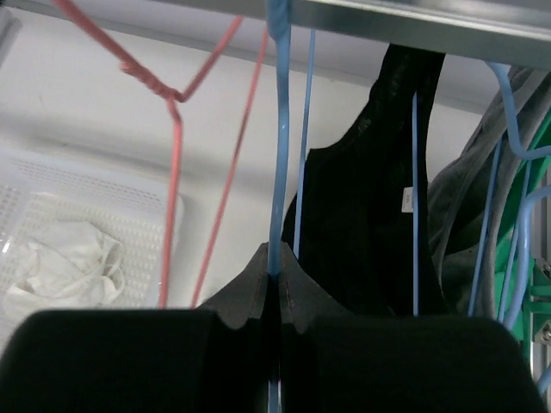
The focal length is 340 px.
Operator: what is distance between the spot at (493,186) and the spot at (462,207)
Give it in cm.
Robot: That's roughly 5.4cm.
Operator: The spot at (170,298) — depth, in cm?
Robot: Approximately 53.4cm.
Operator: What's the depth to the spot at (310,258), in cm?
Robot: 49.4cm from the camera.
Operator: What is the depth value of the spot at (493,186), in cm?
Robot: 24.6cm from the camera.
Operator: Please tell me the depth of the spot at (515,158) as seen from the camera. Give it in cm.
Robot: Approximately 23.2cm.
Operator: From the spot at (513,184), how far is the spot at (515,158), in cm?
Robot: Looks like 2.5cm.
